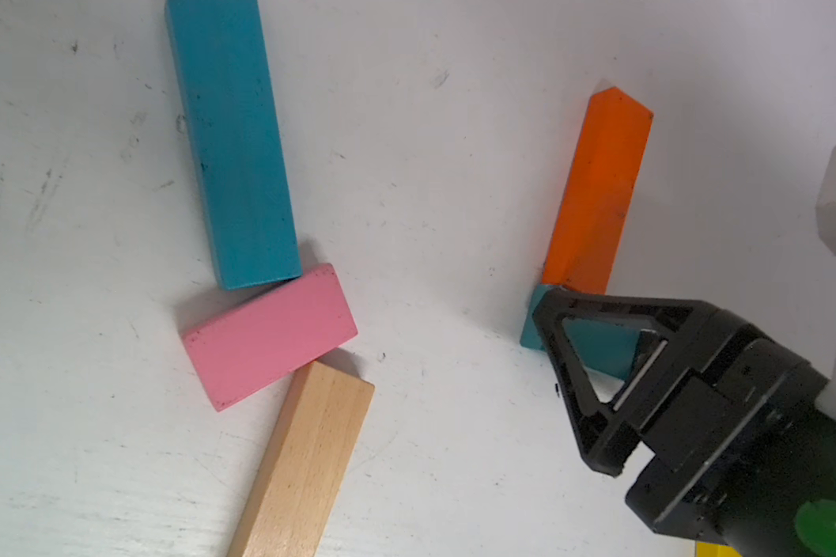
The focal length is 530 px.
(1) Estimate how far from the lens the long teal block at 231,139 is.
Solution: 7.0 inches
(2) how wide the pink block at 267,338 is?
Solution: 1.1 inches
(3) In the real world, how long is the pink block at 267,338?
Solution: 2.3 inches
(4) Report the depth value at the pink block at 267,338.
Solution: 7.5 inches
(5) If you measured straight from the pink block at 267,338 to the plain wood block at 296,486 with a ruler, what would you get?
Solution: 2.1 inches
